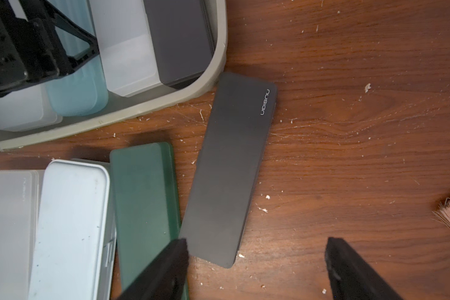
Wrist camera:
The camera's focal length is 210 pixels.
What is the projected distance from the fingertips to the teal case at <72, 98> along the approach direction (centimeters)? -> Roughly 19.2 cm
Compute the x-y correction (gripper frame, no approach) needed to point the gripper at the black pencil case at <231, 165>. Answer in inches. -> Left by 0.7 in, down by 1.8 in
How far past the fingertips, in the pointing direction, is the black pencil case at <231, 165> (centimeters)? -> Roughly 12.9 cm
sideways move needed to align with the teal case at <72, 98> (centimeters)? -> Left by 22.7 cm
